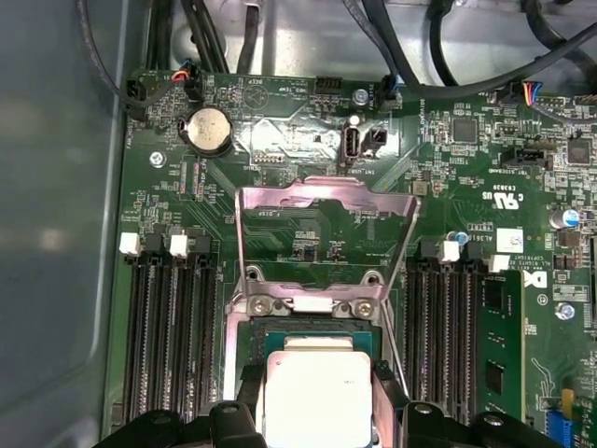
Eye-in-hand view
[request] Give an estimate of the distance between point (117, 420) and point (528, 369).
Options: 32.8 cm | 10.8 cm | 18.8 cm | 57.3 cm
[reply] 18.8 cm
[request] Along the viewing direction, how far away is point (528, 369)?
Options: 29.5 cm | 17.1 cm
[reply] 17.1 cm
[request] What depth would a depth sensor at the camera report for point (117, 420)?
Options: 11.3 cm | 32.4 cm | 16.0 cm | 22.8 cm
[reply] 16.0 cm
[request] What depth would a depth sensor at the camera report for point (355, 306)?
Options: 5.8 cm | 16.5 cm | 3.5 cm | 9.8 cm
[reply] 16.5 cm
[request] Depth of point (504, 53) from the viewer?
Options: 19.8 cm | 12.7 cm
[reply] 19.8 cm
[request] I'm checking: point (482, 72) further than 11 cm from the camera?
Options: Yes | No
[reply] Yes
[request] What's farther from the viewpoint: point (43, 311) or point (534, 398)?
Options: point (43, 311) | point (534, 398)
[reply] point (534, 398)
